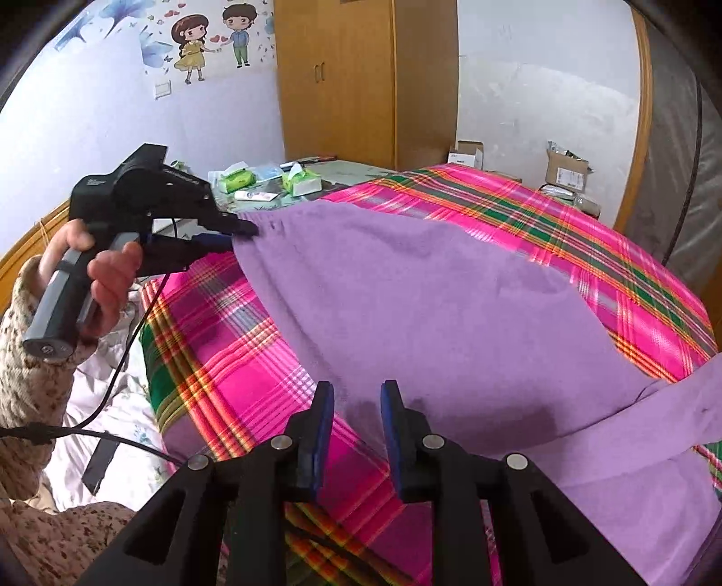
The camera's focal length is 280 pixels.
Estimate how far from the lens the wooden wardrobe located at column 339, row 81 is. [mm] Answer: Approx. 884 millimeters
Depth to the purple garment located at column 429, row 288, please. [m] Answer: Approx. 0.203 meters
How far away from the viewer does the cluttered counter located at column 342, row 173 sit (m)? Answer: Approx. 0.954 meters
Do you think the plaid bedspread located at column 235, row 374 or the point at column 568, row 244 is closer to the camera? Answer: The plaid bedspread located at column 235, row 374
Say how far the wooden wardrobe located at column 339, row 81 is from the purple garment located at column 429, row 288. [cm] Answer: Approx. 122.4 centimeters
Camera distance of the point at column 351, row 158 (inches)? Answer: Approx. 44.6 inches
